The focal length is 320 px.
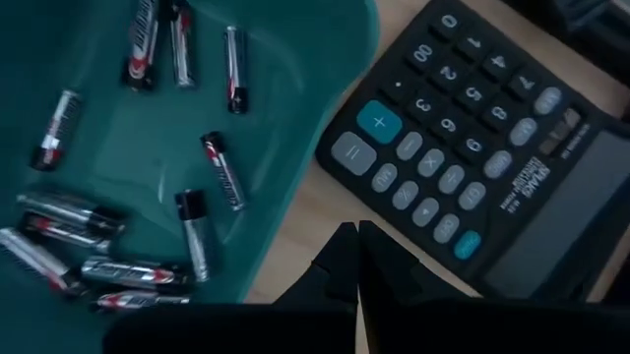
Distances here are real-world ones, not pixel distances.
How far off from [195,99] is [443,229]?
5.90 inches

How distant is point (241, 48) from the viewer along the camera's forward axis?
0.17 meters

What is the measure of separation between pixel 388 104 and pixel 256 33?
80 mm

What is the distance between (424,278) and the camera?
0.216 ft

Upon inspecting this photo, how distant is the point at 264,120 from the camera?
176 millimetres

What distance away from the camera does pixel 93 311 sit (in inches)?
6.68

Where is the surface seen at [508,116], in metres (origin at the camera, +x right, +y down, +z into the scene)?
(0.101, -0.033, 0.169)

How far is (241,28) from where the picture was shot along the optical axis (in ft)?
0.56

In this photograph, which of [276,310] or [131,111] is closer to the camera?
[276,310]

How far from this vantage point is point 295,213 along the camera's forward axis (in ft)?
0.62

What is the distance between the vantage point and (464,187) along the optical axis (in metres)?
0.17

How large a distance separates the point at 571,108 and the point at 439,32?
8.1 centimetres

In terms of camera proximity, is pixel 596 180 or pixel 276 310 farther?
pixel 596 180

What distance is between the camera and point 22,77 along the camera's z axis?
15.3cm

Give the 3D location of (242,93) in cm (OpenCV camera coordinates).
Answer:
(-4.0, -4.5, 16.9)

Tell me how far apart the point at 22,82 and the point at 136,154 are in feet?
0.19

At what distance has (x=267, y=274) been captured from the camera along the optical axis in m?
0.19

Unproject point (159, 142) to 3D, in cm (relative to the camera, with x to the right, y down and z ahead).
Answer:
(-8.6, -2.0, 17.3)

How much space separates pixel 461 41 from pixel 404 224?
103mm

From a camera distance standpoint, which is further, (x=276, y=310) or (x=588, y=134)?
(x=588, y=134)

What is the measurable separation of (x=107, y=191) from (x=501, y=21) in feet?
0.80
